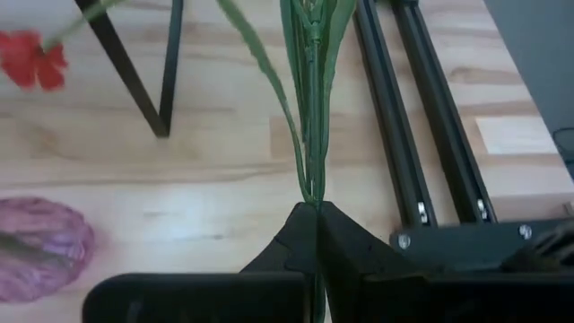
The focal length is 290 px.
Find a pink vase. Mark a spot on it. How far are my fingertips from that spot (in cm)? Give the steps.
Where the fingertips would meet: at (316, 212), depth ≈ 10.9 cm
Pink vase: at (40, 247), depth ≈ 15.8 cm
Ahead = object depth − fingertip depth = 15.8 − 10.9 = 4.9 cm
Right of the fingertips ≈ -14.7 cm
Down from the fingertips ≈ 2.8 cm
Straight-line distance = √(ahead² + right² + down²) = √(4.9² + (-14.7)² + 2.8²) = 15.7 cm
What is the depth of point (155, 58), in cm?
28.6
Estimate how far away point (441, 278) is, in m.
0.035
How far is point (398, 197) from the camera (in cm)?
25.4
